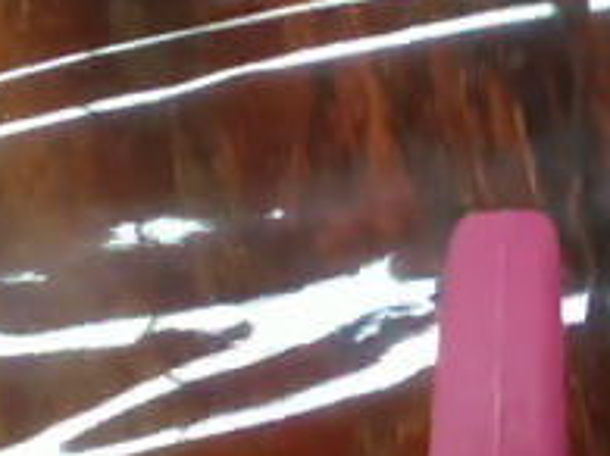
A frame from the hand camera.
closest to cam between the point at x=326, y=120 and the point at x=586, y=382?
a) the point at x=326, y=120
b) the point at x=586, y=382
b)
Under 10 in from the camera, the point at x=580, y=329?
a) Yes
b) No
b)
What is the Euclidean distance between the point at x=580, y=329 and the point at x=35, y=382?
a) 36.3 in
b) 9.1 in
c) 18.2 in
b)
The point at x=17, y=138 — depth?
a) 9.0 in
b) 27.5 in
c) 18.9 in
d) 13.0 in
b)
Distance between the point at x=586, y=382 and the point at x=17, y=138 please
a) 7.0 in
b) 11.7 in
b)
How far back from the lens is the point at x=267, y=120?
a) 17.7 in
b) 26.9 in
b)
How far off is the point at x=17, y=192 from the point at x=267, y=120?
a) 4.7 in
b) 9.4 in
a)
